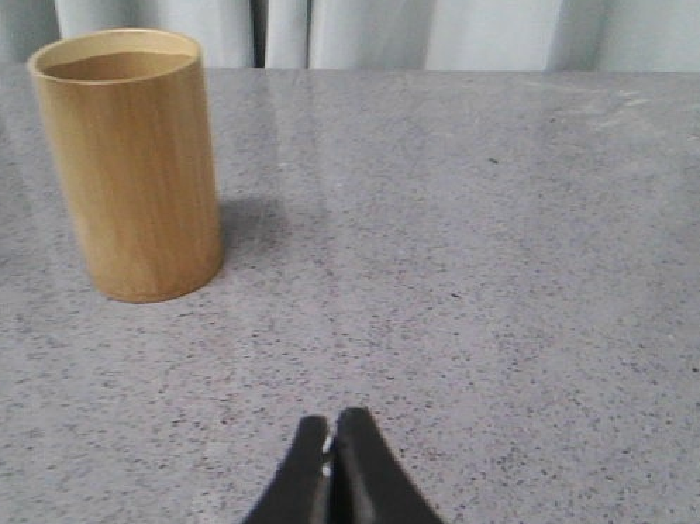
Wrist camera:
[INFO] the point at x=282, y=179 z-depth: 50.8 cm
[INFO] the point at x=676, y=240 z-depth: 44.6 cm
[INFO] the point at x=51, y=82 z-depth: 31.5 cm
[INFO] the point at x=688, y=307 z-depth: 38.9 cm
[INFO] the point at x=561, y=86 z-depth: 65.3 cm
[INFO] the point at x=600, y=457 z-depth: 30.4 cm
